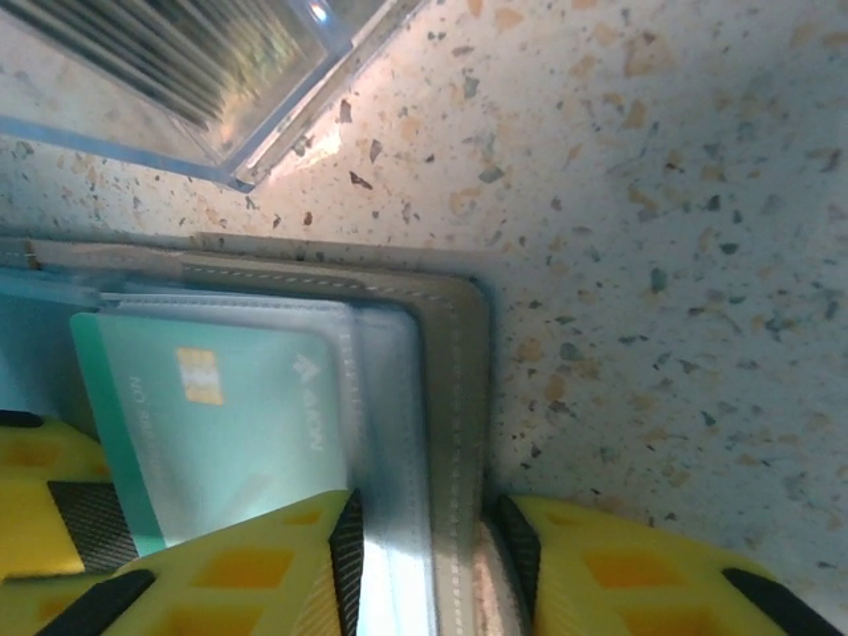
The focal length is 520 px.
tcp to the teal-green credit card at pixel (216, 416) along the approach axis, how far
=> Close to 0.009 meters.
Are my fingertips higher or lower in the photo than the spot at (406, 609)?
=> The fingertips are higher in the photo.
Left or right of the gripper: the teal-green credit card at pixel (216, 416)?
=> Left, that's it.
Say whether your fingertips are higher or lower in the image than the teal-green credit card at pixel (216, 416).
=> In the image, the fingertips appear lower than the teal-green credit card at pixel (216, 416).
